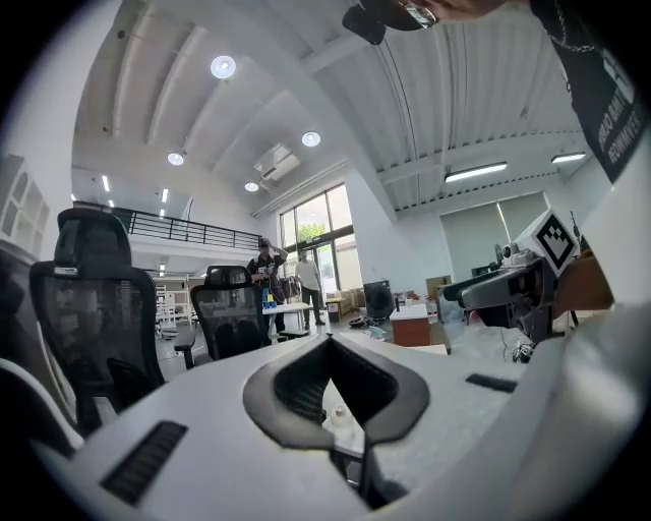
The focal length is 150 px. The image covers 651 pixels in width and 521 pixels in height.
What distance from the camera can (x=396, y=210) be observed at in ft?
12.982

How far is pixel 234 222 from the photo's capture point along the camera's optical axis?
20.392ft

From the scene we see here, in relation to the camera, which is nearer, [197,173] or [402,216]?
[402,216]

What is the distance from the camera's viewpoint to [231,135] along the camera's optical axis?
3.921 metres

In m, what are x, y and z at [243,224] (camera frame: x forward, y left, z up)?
(6.581, 3.842, 1.594)

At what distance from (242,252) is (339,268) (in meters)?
4.118

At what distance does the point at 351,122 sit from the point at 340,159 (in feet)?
12.124

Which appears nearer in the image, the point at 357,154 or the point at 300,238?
the point at 357,154

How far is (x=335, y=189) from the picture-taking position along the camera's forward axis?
5.520 meters

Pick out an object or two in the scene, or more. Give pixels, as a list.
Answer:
- bottle (338, 416)

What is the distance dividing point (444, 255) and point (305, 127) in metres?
5.394

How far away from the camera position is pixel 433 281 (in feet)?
11.129

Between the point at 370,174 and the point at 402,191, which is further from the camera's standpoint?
the point at 402,191

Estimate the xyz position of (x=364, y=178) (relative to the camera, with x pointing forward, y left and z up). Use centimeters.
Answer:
(209.5, -57.1, 118.7)

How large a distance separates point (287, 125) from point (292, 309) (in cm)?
516.7

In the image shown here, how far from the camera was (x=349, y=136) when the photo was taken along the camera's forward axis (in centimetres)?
134.9

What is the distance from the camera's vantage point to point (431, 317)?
2.837 meters

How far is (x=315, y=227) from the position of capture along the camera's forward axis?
5.888m
